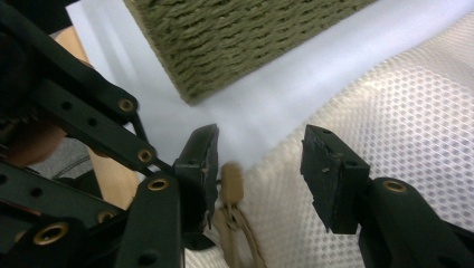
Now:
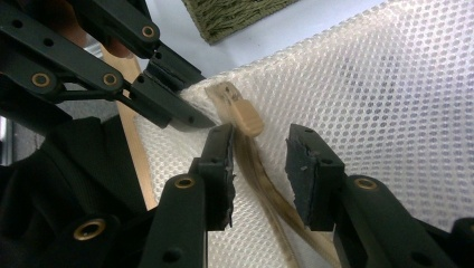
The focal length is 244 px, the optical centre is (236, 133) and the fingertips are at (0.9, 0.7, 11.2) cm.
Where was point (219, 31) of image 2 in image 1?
[199, 93]
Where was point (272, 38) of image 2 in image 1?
[251, 98]
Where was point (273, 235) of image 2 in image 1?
out of view
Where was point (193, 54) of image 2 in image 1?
[173, 117]
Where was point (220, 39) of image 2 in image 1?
[201, 100]
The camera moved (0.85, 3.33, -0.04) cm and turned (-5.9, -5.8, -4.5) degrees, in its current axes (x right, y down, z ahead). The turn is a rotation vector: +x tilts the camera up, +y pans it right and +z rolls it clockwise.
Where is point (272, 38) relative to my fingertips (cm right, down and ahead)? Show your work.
In image 1: (251, 98)
Lens distortion: small
Corrected for the turn = (251, 98) rotated by (5.9, 5.8, 4.5) degrees = (280, 74)
Parallax in y = 74 - 38 = 36 px
Pixels from centre = 74 - 133 = -59 px
Depth = (focal length × move down - pixels from centre × move ahead) / parallax = (244 × 3.33 - (-59) × (-0.04)) / 36 = (812.52 - 2.36) / 36 = 810.16 / 36 = 22.5 cm
Right of the camera = (x - centre x) × depth / focal length = (272 - 236) × 22.5 / 244 = 3.3 cm
Down from the camera = (y - centre y) × depth / focal length = (38 - 133) × 22.5 / 244 = -8.8 cm
Offset = (right, down, depth) - fingertips = (3.3, -8.8, 22.5) - (0.9, 0.7, 11.2) = (2.4, -9.5, 11.3) cm
Would closing now pinch that exact spot? no
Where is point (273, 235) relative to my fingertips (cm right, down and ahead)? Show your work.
In image 1: out of view, so can't triangulate
Estimated depth ≈ 14.6 cm
Right of the camera = (x - centre x) × depth / focal length = (273 - 236) × 14.6 / 244 = 2.2 cm
Down from the camera = (y - centre y) × depth / focal length = (235 - 133) × 14.6 / 244 = 6.1 cm
Offset = (right, down, depth) - fingertips = (2.2, 6.1, 14.6) - (0.9, 0.7, 11.2) = (1.3, 5.4, 3.4) cm
Would closing now pinch that exact spot? no
